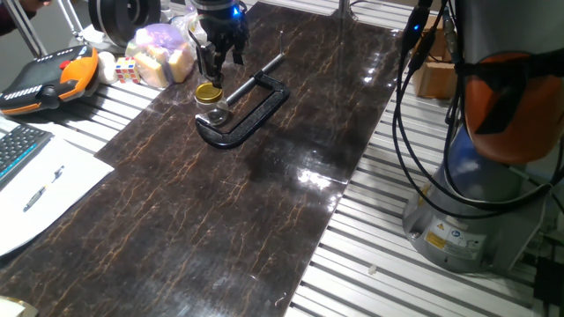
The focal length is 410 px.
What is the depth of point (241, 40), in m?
0.80
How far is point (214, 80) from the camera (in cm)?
78.0
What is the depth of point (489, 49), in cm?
46.3
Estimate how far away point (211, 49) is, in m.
0.76
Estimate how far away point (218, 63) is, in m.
0.76
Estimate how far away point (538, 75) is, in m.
0.45
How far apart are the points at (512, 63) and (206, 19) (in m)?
0.48
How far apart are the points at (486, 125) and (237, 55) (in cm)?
52.0
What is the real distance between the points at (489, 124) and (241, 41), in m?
0.49
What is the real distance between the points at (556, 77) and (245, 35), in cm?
55.5
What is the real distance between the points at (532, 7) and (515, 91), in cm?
8.9
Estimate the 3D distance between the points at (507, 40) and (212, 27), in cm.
46.7
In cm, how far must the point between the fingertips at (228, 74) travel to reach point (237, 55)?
4.7
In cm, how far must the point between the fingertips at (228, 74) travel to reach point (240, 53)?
5.0
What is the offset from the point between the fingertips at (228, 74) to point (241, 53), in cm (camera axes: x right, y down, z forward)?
2.7, -4.4, 0.2
